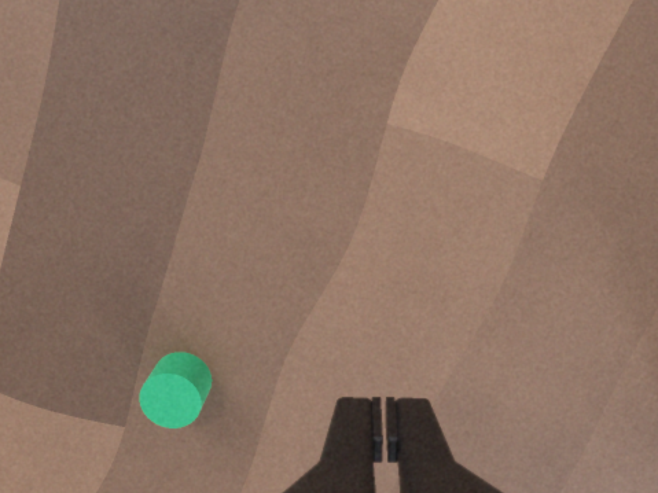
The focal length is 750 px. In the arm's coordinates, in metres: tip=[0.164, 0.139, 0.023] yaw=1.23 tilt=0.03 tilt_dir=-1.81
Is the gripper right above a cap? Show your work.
Cap: at (176, 390)
Where the gripper would land: (384, 269)
Offset right in the picture: about -0.059 m
Offset up in the picture: about -0.032 m
Picture right, in the arm's axes = (cos(yaw), sin(yaw)) = (cos(1.23), sin(1.23)) = (0.334, 0.942)
Picture up, in the arm's axes = (-sin(yaw), cos(yaw)) = (-0.942, 0.334)
Move = offset right * picture right + offset up * picture up = -0.059 * (0.334, 0.942) + (-0.032) * (-0.942, 0.334) = (0.010, -0.066) m
New position = tip + move = (0.164, 0.139) + (0.010, -0.066) = (0.174, 0.073) m
Length of the move = sqrt(0.010^2 + (-0.066)^2) = 0.067 m
Lined up (within 0.02 m)? 0.067 >= 0.02, so no
